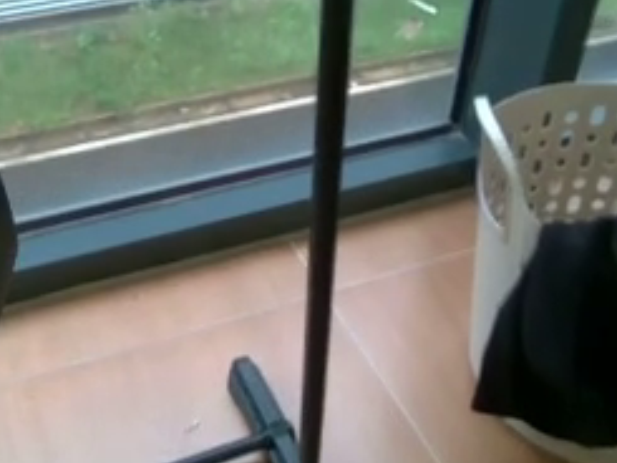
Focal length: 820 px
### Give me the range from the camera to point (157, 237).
Around 114.4 centimetres.

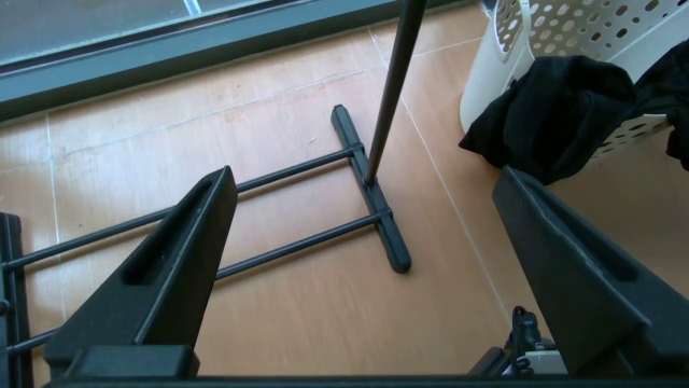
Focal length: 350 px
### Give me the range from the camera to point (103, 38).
Around 82.9 centimetres.

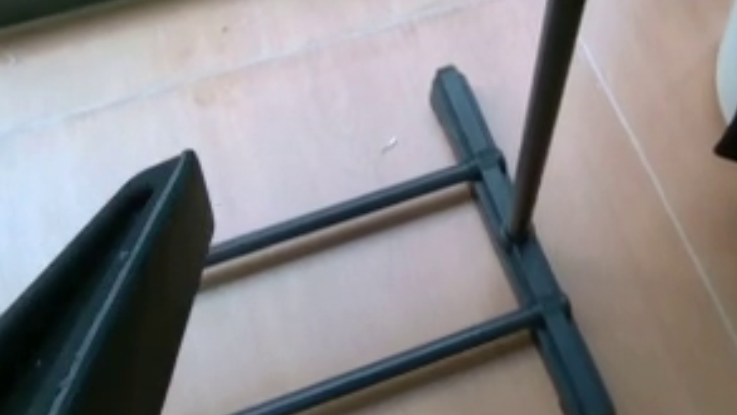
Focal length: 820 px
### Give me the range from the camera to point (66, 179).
Around 83.6 centimetres.

